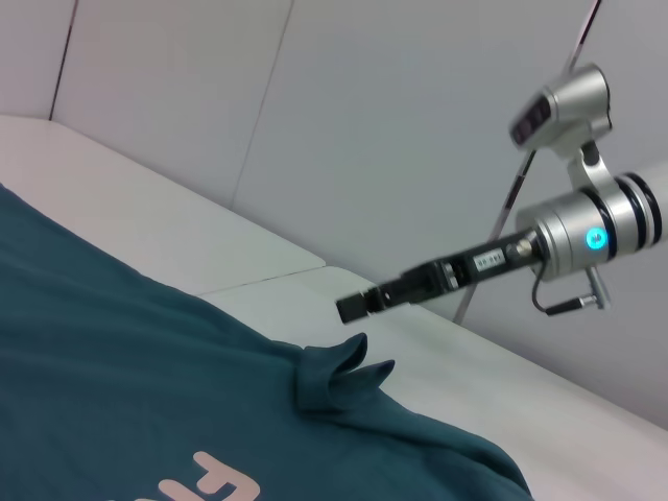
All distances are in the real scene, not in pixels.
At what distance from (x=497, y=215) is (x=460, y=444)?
41.1 cm

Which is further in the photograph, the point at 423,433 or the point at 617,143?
the point at 617,143

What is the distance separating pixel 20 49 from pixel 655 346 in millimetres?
1008

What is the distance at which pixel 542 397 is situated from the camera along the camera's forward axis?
0.713m

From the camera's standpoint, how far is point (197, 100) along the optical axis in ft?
3.270

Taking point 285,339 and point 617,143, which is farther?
point 617,143

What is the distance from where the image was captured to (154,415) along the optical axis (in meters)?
0.419

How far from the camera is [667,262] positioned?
754 mm

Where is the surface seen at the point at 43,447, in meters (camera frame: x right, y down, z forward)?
(-0.158, 0.107, 0.358)

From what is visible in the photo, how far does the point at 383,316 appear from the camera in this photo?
777mm

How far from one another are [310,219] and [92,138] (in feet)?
1.417

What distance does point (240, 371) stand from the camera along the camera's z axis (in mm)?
505

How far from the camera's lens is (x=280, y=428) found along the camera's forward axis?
45.5cm

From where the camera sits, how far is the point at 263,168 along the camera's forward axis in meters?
0.963

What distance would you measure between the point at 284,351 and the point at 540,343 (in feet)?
1.347

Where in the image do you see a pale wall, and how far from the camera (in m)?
[313,125], 0.917 m

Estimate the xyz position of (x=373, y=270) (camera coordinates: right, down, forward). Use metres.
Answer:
(0.065, 0.023, 0.905)

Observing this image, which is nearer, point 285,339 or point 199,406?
point 199,406
